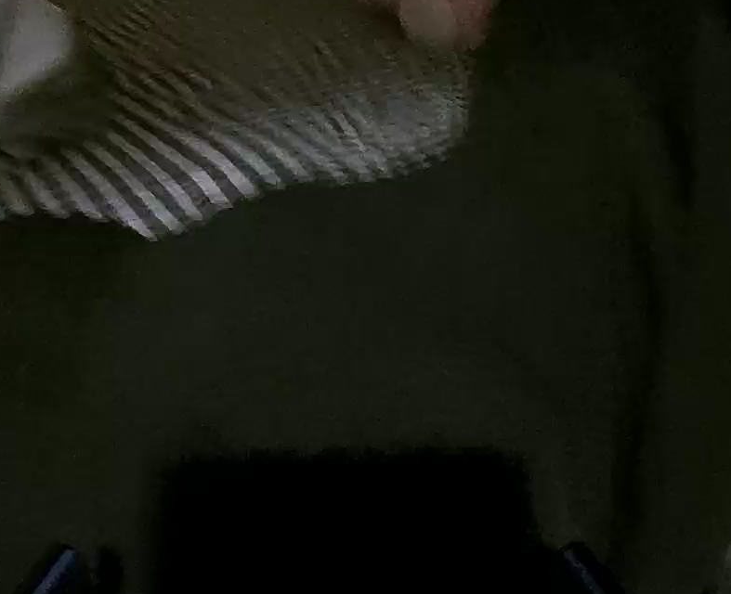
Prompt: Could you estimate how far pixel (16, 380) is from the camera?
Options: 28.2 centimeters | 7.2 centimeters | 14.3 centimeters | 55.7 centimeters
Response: 14.3 centimeters

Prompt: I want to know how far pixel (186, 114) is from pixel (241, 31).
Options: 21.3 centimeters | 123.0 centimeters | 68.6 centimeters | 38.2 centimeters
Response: 21.3 centimeters

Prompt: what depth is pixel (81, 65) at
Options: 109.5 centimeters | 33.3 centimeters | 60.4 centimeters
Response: 33.3 centimeters

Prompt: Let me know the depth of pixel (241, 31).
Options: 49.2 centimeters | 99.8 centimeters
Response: 49.2 centimeters

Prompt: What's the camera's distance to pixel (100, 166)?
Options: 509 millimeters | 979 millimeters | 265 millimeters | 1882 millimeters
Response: 265 millimeters

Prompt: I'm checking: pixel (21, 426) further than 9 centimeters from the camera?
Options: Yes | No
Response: Yes

